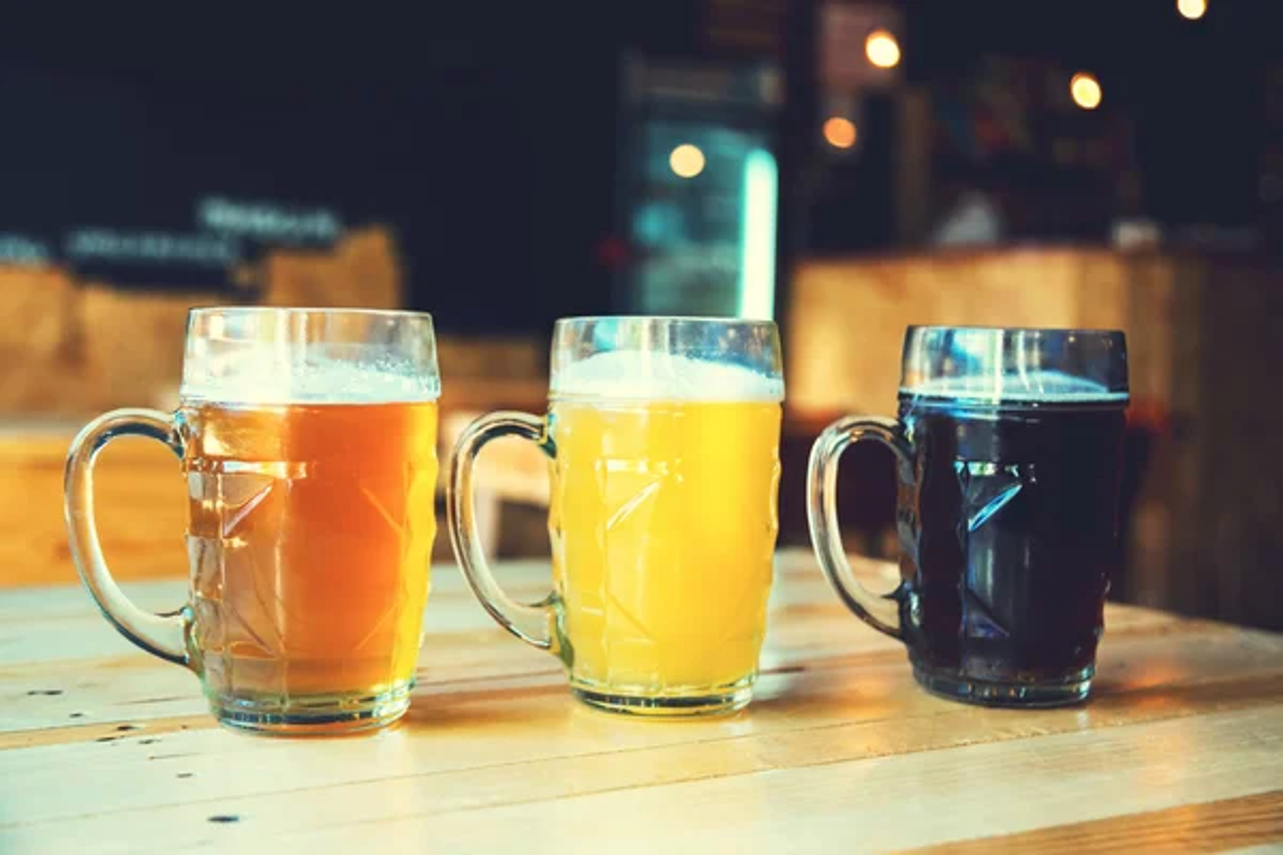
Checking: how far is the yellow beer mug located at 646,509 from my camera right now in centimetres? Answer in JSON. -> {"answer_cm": 80.6}
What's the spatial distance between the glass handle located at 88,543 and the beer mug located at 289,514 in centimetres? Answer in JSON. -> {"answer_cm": 8.0}
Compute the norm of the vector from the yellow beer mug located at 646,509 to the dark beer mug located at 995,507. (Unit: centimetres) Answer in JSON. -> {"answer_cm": 13.7}
